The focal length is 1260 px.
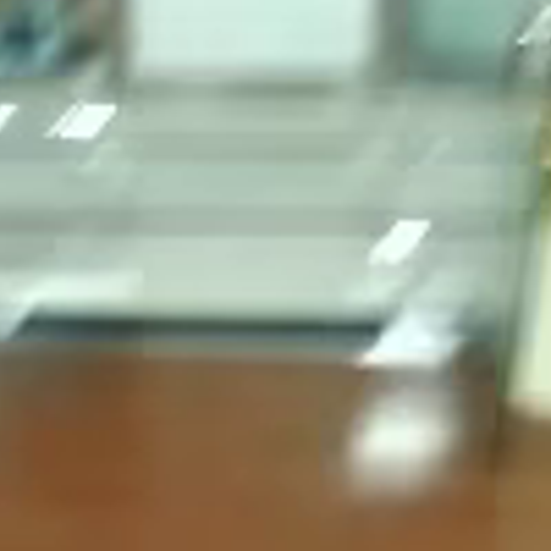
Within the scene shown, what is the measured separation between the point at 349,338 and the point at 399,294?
0.210ft

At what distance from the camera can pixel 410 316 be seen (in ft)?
3.909

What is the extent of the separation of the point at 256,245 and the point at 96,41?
233 mm

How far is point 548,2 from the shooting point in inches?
41.82

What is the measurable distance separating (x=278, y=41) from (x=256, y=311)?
0.254 metres

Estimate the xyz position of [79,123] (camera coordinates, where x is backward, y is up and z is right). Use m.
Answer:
(-1.132, 0.135, -0.174)

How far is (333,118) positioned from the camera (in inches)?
44.07

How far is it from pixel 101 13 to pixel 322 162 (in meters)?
0.230

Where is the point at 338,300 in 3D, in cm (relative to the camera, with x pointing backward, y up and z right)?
(-119.0, -2.4, 5.8)

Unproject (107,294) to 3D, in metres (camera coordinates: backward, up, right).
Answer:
(-1.200, -0.018, -0.160)

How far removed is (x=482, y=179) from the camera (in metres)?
1.129

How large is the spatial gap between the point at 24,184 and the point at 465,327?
0.428 metres

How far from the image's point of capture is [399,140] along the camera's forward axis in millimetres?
1123

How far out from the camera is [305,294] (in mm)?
1191

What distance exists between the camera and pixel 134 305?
47.35 inches

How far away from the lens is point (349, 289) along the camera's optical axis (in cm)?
118.5

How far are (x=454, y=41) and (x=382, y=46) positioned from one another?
0.190ft

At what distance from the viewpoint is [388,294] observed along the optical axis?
1.184 meters
